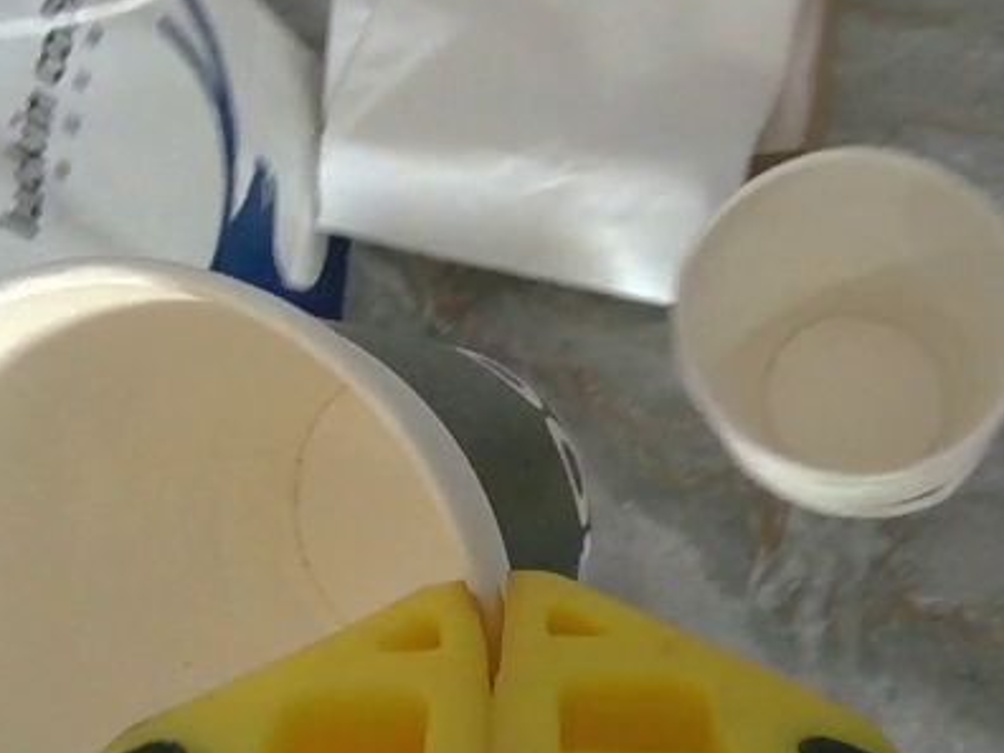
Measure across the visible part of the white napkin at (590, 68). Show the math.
Physical span ~ 21.4 cm
Edge pixels: (333, 29), (774, 97)
Apparent span = sqrt((774 - 333)**2 + (97 - 29)**2) = 446 px
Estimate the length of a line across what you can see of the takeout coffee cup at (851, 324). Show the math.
Physical span ~ 8.6 cm
Edge pixels: (702, 233), (1003, 417)
Apparent span = sqrt((1003 - 702)**2 + (417 - 233)**2) = 353 px
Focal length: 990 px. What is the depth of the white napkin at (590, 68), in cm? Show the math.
Distance = focal length * physical span / apparent span = 990 * 21.4 / 446 = 47.5 cm
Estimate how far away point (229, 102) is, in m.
0.423
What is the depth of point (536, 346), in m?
0.473
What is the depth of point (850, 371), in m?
0.348
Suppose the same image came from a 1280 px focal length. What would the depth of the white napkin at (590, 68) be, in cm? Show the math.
Distance = focal length * physical span / apparent span = 1280 * 21.4 / 446 = 61.4 cm
